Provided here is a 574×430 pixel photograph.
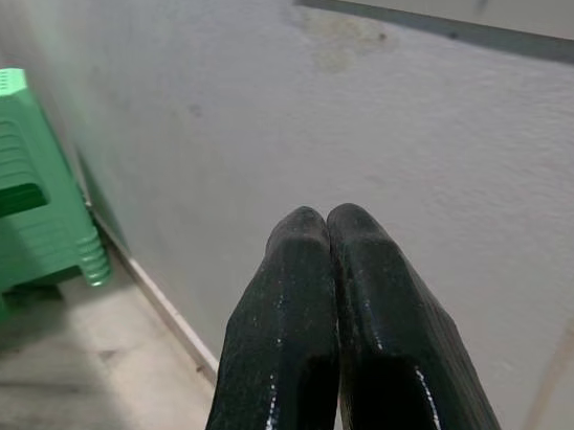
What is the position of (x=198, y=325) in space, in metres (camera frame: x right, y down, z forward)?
(-0.190, 0.239, 0.928)

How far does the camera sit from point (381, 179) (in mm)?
336

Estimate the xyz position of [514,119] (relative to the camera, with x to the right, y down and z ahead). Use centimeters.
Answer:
(12.9, -5.4, 23.7)

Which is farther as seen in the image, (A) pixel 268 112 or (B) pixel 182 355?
(B) pixel 182 355

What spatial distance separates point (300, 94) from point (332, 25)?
7.3cm

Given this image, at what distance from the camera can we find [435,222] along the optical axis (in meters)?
0.31

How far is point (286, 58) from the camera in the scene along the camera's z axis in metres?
0.37

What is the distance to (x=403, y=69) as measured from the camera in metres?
0.28

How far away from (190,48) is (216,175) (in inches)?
6.50

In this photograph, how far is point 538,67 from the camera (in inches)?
8.55

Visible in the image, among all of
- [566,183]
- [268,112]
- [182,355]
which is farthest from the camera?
[182,355]

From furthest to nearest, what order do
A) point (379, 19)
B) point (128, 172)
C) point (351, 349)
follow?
point (128, 172) > point (379, 19) > point (351, 349)

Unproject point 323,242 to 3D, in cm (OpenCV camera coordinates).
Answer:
(0.7, 0.5, 7.8)

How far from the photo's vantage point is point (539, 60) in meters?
0.21

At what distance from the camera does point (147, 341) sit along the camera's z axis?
106.7 cm

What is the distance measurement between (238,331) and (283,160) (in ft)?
1.24

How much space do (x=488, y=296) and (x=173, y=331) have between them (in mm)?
909

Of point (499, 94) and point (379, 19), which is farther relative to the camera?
point (379, 19)

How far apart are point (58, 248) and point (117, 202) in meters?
0.21

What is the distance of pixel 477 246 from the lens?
28.9cm

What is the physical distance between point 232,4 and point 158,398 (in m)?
0.85

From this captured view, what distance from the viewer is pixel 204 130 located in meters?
0.56

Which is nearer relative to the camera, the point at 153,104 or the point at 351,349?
the point at 351,349
